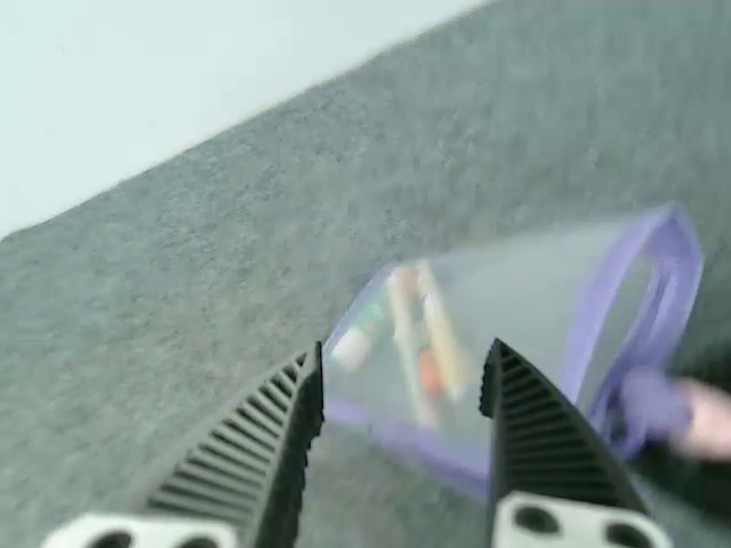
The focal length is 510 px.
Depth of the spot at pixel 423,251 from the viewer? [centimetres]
39.2 centimetres.
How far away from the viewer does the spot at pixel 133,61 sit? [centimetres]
43.1 centimetres.
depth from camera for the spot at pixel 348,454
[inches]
12.4 inches.
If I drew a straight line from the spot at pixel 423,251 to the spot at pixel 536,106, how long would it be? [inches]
7.4 inches.
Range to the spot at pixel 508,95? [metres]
0.481 metres.
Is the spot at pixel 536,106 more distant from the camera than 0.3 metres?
Yes.
